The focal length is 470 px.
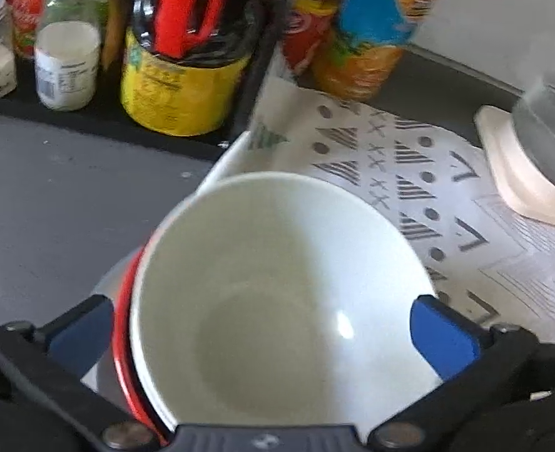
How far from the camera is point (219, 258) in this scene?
24.3 cm

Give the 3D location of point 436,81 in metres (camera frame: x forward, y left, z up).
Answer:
(0.539, -0.200, 0.177)

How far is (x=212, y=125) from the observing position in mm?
372

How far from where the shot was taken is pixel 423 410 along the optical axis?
0.229 feet

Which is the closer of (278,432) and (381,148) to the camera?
(278,432)

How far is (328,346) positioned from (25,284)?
0.21 metres

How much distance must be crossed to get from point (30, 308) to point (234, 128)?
207 mm

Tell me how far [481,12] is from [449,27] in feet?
0.15

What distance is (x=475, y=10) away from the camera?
1.558 ft

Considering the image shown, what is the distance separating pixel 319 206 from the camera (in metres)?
0.25

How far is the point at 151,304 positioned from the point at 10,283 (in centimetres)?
16.4

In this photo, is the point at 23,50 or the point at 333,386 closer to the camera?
the point at 333,386

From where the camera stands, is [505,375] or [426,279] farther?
[426,279]

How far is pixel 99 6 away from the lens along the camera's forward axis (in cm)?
31.2

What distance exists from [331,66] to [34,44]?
29.5cm

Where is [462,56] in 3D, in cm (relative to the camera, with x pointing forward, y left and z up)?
(53.5, -23.9, 21.2)

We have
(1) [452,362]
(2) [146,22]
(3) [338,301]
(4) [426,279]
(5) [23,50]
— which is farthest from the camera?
(5) [23,50]

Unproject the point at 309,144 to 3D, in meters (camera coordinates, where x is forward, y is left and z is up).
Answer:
(0.443, -0.031, 0.078)

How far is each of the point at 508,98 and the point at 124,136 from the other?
0.50 metres

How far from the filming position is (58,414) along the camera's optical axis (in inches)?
2.59

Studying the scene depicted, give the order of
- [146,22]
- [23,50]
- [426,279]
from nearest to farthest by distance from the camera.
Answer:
[426,279] → [146,22] → [23,50]

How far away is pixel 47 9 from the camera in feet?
0.96

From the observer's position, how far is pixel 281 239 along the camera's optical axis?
0.848 feet
